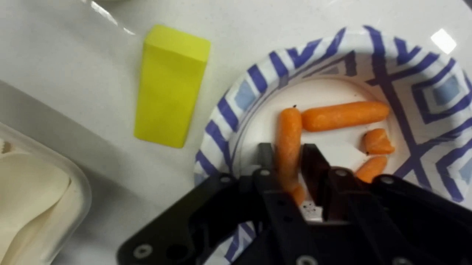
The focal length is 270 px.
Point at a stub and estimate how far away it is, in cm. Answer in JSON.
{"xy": [378, 142], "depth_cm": 16.6}
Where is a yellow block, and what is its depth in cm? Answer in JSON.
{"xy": [171, 88], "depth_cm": 13.9}
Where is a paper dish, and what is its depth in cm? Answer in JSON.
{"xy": [431, 85], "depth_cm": 13.4}
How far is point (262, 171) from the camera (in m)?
0.128
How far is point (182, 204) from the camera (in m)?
0.102
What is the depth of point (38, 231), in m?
0.140
